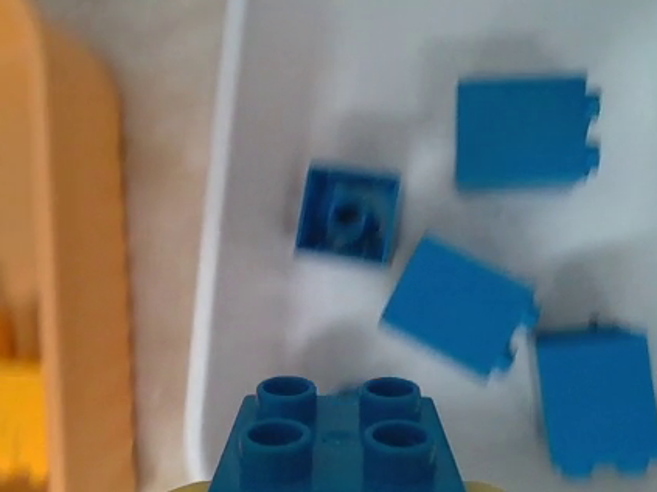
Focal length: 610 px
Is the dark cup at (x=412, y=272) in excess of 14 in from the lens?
I'd need a view that shows the dark cup, and this one doesn't.
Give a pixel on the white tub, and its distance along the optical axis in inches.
(x=224, y=219), 6.9 in
